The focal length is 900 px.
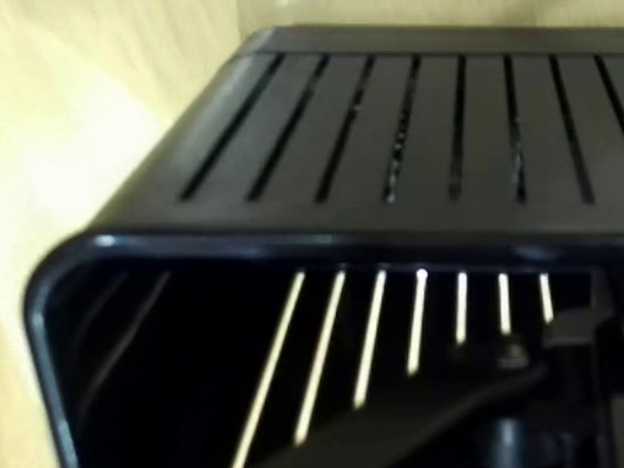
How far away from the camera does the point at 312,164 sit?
145mm

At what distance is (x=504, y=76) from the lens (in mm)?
179

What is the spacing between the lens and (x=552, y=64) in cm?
18.7

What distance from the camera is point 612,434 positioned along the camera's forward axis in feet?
0.308

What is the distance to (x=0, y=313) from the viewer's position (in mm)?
289

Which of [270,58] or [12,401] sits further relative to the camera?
[12,401]

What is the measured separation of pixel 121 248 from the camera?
0.420ft

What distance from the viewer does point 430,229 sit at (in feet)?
0.405

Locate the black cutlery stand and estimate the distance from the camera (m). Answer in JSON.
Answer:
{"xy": [602, 145], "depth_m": 0.146}

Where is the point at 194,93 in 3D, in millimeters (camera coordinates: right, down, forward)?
(-29, -36, 237)

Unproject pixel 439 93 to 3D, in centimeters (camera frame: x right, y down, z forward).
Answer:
(2.4, -2.7, 17.1)

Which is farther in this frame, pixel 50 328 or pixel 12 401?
pixel 12 401

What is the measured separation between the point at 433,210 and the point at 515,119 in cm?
4.0

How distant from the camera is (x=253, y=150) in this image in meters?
0.151

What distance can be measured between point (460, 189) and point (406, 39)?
0.078 m

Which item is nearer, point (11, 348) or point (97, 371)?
point (97, 371)

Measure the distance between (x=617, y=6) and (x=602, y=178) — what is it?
8.7cm

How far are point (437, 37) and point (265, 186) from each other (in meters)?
0.084
